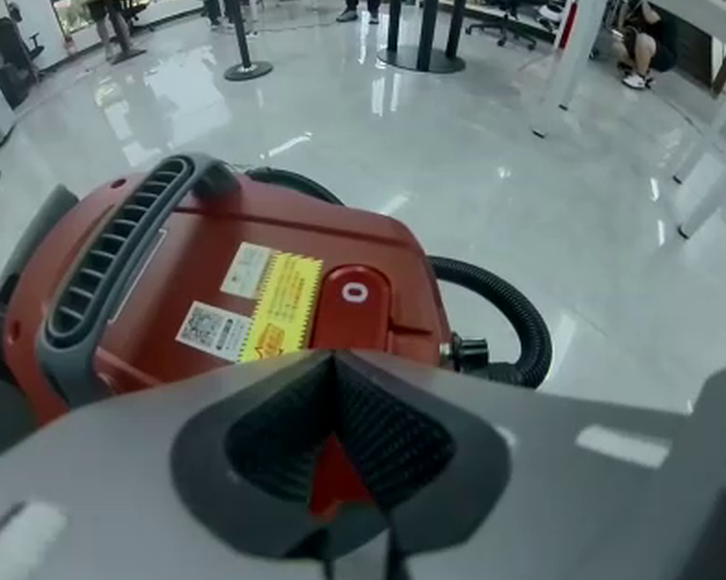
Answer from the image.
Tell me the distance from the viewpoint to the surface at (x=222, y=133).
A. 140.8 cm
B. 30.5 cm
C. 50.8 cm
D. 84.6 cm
D
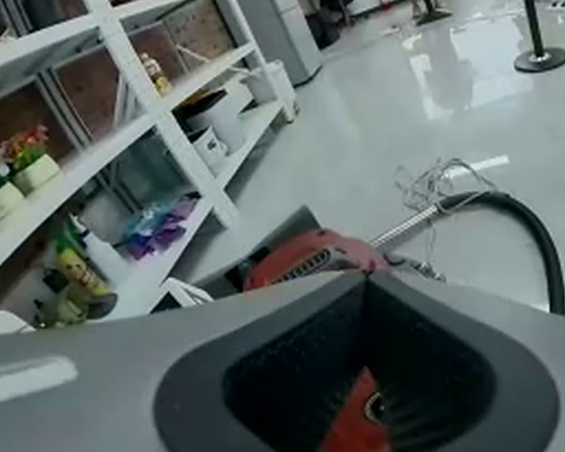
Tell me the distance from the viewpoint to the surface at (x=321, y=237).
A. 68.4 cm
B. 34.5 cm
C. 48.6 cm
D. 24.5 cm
C
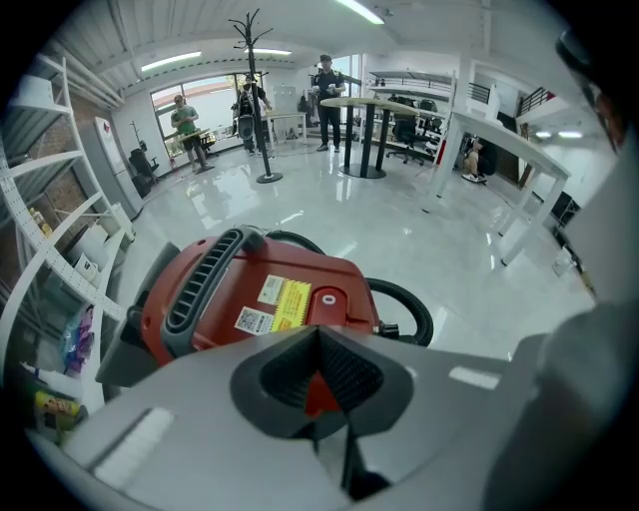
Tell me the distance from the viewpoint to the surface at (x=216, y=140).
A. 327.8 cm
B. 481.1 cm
A
